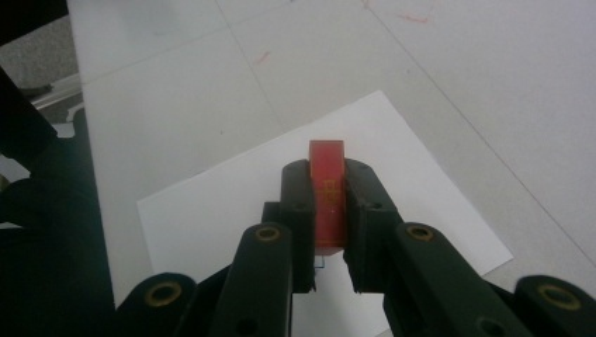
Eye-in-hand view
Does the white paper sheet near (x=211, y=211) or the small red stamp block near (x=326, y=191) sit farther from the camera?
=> The white paper sheet.
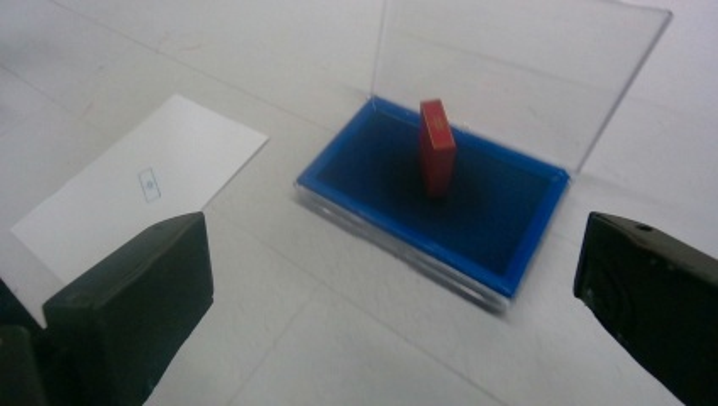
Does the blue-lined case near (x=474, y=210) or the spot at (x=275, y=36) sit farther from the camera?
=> The spot at (x=275, y=36).
